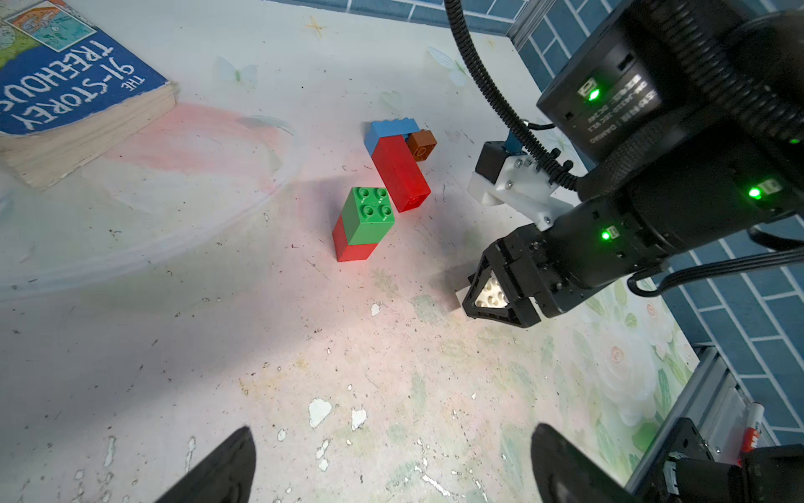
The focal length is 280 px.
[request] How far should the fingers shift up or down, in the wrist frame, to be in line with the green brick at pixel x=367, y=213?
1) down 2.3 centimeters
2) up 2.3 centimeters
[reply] 2)
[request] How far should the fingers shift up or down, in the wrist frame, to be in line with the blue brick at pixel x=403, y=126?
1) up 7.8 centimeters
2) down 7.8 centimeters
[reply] 1)
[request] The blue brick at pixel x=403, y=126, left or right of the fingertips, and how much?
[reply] right 1.3 centimeters
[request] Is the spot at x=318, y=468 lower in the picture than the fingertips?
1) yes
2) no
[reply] 1)
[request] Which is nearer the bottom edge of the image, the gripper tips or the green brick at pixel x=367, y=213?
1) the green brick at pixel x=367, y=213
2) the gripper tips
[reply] 2)
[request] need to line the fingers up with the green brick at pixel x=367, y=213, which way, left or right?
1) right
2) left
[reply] 2)
